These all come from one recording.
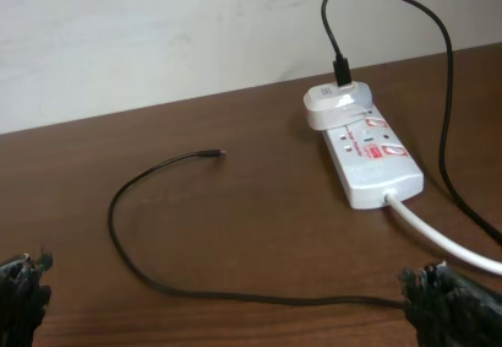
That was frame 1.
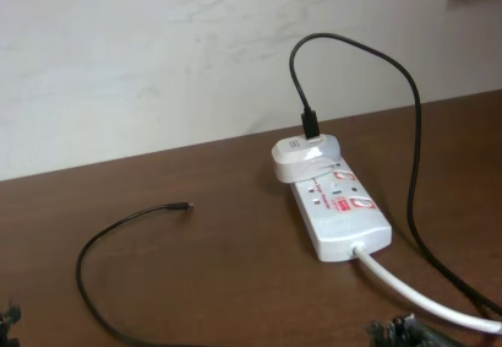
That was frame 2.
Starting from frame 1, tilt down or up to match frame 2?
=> up
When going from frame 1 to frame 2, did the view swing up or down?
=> up
